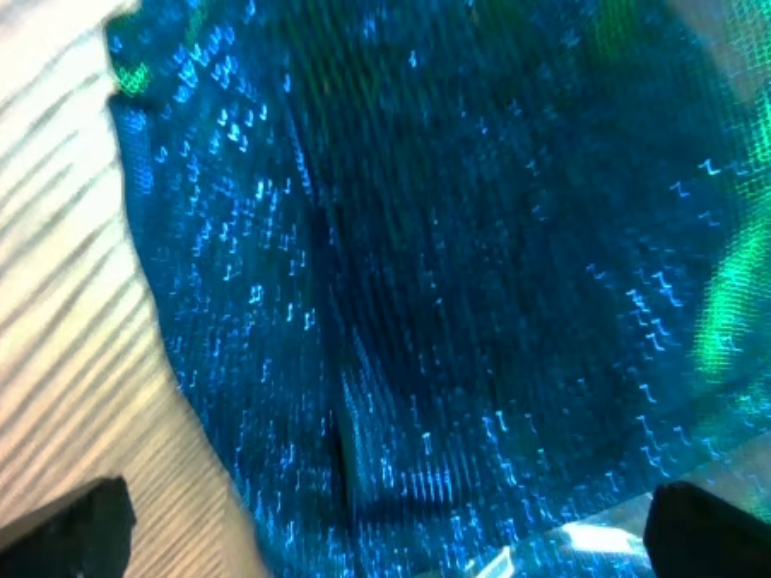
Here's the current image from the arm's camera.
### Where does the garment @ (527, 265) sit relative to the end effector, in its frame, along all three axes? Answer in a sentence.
The end effector reaches the garment @ (527, 265) with its fingertips after moving 1.5 inches right, 0.7 inches up and 2.9 inches forward.

